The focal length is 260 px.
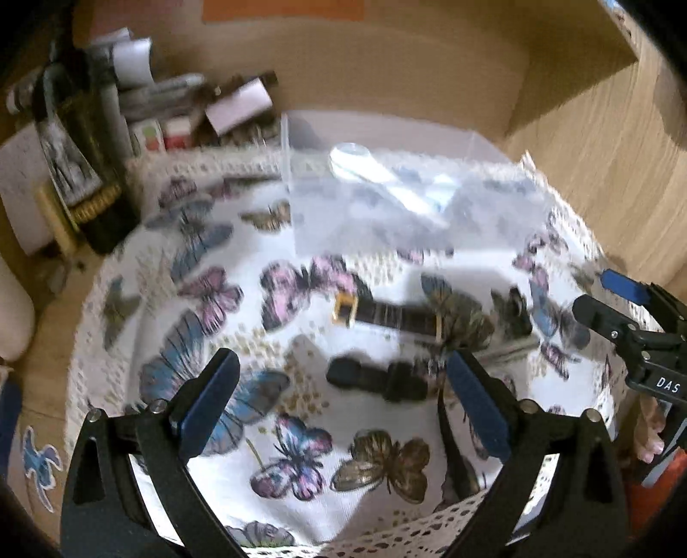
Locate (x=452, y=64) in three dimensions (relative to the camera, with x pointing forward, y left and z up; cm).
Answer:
(28.3, -16.9, 33.0)

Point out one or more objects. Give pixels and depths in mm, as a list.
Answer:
- gold buckle [354,312]: 170 mm
- black clip [378,380]: 144 mm
- butterfly cloth [180,266]: 182 mm

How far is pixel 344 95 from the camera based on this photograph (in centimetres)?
31.1

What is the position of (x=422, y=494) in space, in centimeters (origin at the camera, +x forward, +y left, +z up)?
(10.5, -4.4, -12.1)

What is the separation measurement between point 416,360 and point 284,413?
0.089 metres

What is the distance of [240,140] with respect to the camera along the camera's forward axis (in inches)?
9.66

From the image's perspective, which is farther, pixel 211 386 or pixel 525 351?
pixel 525 351

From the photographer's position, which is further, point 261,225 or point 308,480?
point 261,225

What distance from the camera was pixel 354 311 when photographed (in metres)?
0.170

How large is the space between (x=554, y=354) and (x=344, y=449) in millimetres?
195

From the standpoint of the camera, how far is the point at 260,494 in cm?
9.7

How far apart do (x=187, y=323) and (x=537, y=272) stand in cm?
33.5

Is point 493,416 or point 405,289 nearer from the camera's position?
point 493,416

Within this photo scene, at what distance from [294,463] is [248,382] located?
0.054m

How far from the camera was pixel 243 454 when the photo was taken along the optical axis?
110 mm

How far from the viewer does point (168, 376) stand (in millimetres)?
128

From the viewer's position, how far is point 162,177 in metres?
0.222

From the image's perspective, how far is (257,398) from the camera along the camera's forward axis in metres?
0.134
